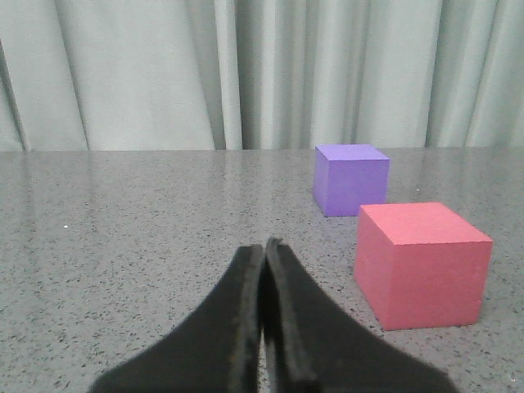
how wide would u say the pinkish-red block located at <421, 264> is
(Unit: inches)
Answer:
3.4 inches wide.
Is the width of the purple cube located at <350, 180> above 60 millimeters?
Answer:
Yep.
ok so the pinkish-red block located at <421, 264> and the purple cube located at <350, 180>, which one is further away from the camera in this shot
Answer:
The purple cube, it's more distant.
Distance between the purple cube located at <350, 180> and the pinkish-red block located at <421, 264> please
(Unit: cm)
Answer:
My estimate is 16.6 centimeters.
